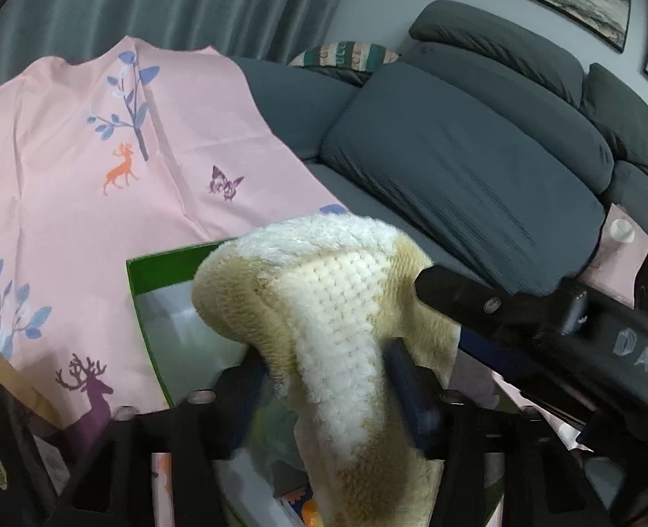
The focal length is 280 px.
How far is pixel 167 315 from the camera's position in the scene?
0.680ft

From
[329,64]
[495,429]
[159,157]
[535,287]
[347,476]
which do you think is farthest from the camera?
[329,64]

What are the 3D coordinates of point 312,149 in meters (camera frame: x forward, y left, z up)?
(0.660, 0.030, 0.284)

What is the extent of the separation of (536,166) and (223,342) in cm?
64.0

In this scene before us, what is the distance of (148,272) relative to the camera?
0.17 metres

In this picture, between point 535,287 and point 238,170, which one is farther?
point 535,287

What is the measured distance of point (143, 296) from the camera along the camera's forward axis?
180 millimetres

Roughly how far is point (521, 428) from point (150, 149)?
0.45 metres

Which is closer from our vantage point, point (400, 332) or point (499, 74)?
point (400, 332)

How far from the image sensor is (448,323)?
123 mm

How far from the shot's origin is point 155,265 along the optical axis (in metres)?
0.17

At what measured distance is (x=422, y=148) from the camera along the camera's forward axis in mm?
518

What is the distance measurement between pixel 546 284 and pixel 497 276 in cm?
10.8

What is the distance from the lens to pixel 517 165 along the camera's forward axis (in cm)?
45.5

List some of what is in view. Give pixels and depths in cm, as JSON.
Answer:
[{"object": "grey sofa", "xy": [468, 164], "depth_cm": 48.4}]

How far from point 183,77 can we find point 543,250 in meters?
0.72

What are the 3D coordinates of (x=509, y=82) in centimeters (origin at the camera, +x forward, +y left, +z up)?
(49.0, -47.1, 47.0)

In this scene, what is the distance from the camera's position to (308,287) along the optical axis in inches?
4.06
